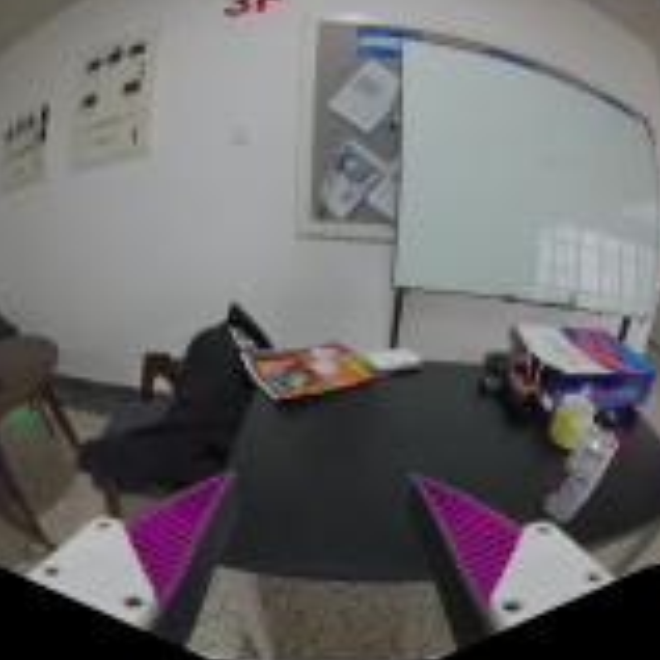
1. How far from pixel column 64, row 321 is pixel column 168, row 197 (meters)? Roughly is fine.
1.06 m
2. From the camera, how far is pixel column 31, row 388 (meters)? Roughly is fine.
0.79 m
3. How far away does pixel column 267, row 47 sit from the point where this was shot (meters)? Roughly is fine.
1.21 m
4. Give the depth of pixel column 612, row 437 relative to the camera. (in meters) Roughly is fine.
0.37 m
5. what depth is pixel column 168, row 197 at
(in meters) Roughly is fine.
1.48 m
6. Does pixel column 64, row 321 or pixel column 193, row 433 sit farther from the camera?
pixel column 64, row 321
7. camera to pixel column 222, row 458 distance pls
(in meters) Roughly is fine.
0.82 m
